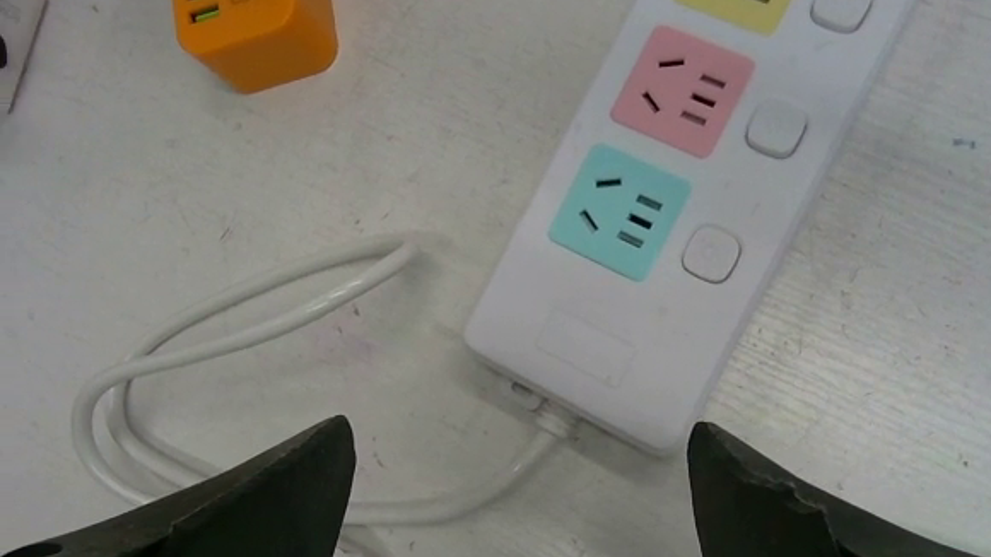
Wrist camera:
If this picture were rotated 180 degrees, would the orange adapter end up to the left or right of the power strip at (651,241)?
a: left
b: right
Answer: b
Suppose you tipped the photo onto its side so its top edge faced right. Which of the orange adapter or the power strip would sit nearer the left edge?
a: the power strip
b: the orange adapter
Answer: a
If you extend the line from the power strip through the orange adapter beyond the orange adapter, does it keep heading left or right horizontally?
a: right
b: left
Answer: b
